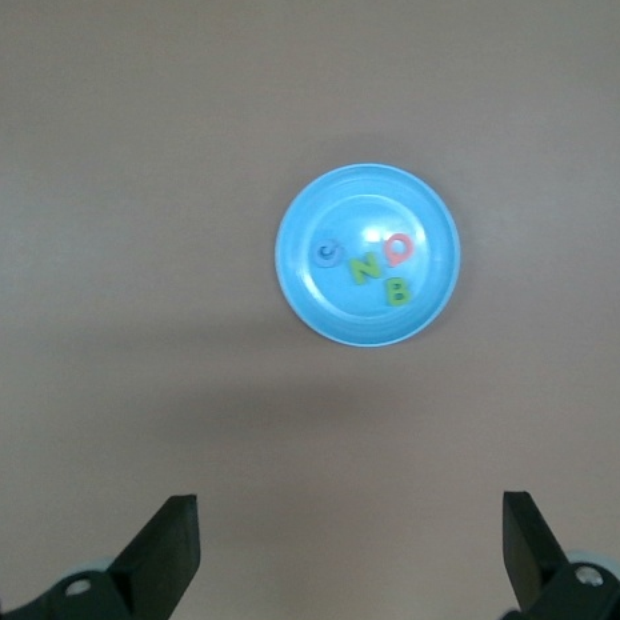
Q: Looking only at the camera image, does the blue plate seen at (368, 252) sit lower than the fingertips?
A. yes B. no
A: B.
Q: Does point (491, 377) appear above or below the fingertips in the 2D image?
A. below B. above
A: B.
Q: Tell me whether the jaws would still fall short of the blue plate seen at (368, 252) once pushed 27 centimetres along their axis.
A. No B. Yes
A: B.
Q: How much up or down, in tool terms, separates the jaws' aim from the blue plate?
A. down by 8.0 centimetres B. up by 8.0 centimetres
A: B.
